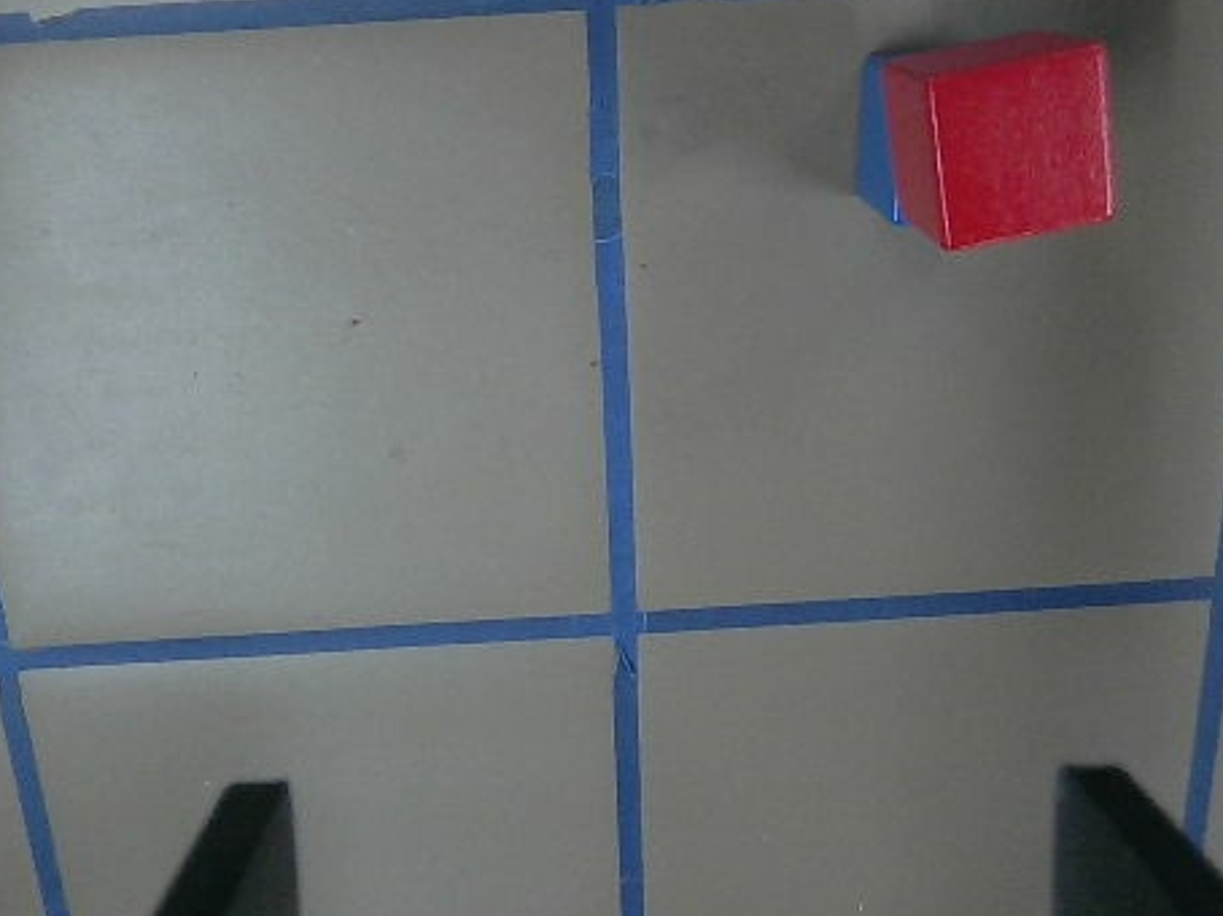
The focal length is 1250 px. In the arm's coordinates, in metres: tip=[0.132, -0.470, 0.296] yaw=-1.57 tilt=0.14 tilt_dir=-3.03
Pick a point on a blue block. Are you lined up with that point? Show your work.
Blue block: at (876, 187)
Where the gripper would land: (593, 306)
Offset right in the picture ≈ 0.093 m
Offset up in the picture ≈ 0.044 m
Picture right, in the arm's axes = (cos(yaw), sin(yaw)) = (cos(-1.57), sin(-1.57)) = (0.001, -1.000)
Picture up, in the arm's axes = (-sin(yaw), cos(yaw)) = (1.000, 0.001)
Move = offset right × picture right + offset up × picture up = 0.093 × (0.001, -1.000) + 0.044 × (1.000, 0.001) = (0.044, -0.093) m
Target = tip + move = (0.132, -0.470) + (0.044, -0.093) = (0.176, -0.563) m
Length of the move = √(0.044² + (-0.093)²) = 0.103 m
Lined up (within 0.02 m)? 0.103 ≥ 0.02, so no
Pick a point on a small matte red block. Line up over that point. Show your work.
Small matte red block: at (1003, 122)
Where the gripper would land: (593, 306)
Offset right in the picture ≈ 0.110 m
Offset up in the picture ≈ 0.070 m
Picture right, in the arm's axes = (cos(yaw), sin(yaw)) = (cos(-1.57), sin(-1.57)) = (0.001, -1.000)
Picture up, in the arm's axes = (-sin(yaw), cos(yaw)) = (1.000, 0.001)
Move = offset right × picture right + offset up × picture up = 0.110 × (0.001, -1.000) + 0.070 × (1.000, 0.001) = (0.070, -0.110) m
Target = tip + move = (0.132, -0.470) + (0.070, -0.110) = (0.202, -0.580) m
Length of the move = √(0.070² + (-0.110)²) = 0.130 m
Already lined up (within 0.02 m)? 0.130 ≥ 0.02, so no
